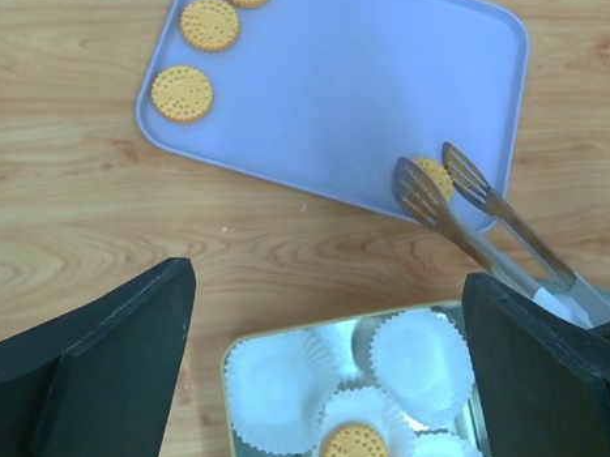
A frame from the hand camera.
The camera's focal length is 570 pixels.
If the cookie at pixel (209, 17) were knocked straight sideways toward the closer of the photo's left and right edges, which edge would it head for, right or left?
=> Left.
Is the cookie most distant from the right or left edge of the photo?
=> Right.
